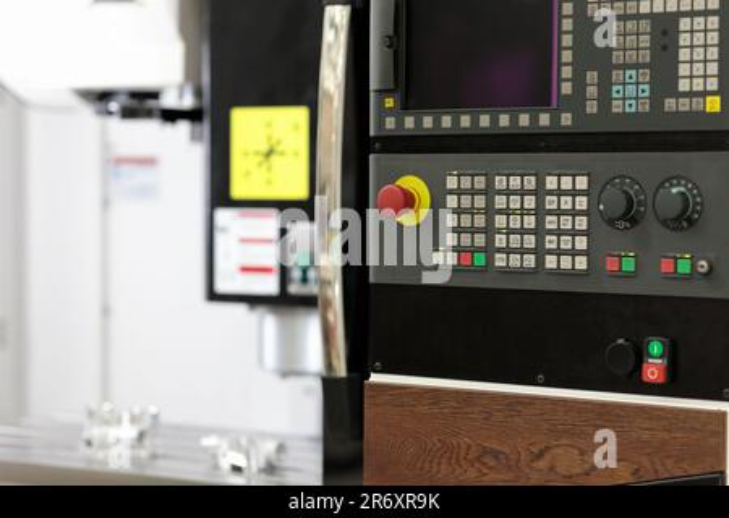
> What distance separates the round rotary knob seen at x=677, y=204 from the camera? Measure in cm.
I'd estimate 186.3 centimetres.
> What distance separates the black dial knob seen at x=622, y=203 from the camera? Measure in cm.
I'd estimate 188.6 centimetres.
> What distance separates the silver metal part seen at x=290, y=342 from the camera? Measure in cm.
I'd estimate 258.6 centimetres.
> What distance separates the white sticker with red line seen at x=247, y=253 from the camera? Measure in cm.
I'd estimate 251.9 centimetres.
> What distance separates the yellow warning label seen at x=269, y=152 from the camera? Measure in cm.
I'd estimate 245.7 centimetres.
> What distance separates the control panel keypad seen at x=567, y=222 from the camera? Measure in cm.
I'd estimate 192.4 centimetres.
